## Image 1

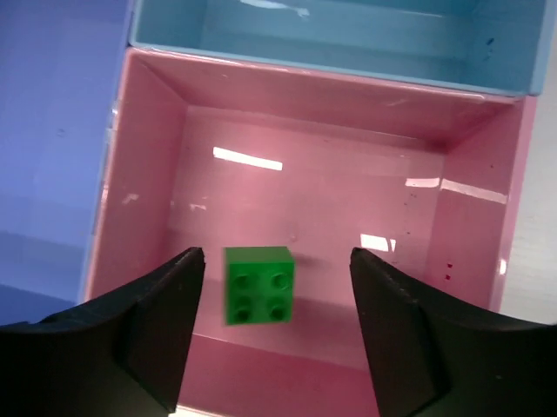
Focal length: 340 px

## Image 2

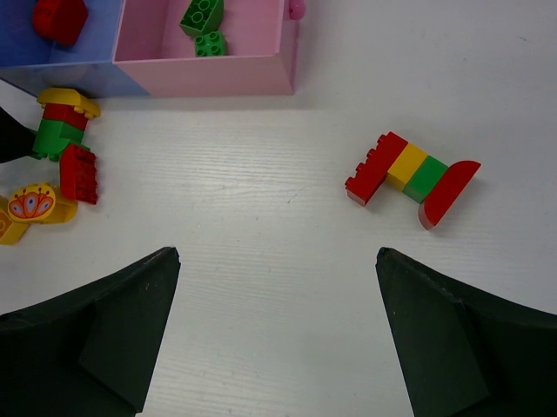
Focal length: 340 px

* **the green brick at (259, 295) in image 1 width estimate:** 1.4 inches
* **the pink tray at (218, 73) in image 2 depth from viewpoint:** 12.9 inches
